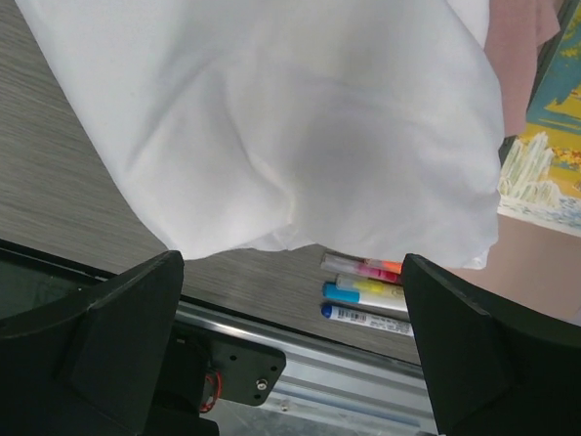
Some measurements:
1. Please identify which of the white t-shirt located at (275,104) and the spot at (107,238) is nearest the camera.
The white t-shirt located at (275,104), by the look of it.
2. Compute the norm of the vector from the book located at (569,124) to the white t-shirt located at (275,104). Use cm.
Around 21.2 cm.
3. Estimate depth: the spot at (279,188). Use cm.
19.9 cm from the camera.
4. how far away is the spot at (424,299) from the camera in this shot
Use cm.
The depth is 12.3 cm.
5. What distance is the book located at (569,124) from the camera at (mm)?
Looks like 252 mm.
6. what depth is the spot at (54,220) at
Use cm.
Roughly 29.1 cm from the viewpoint.
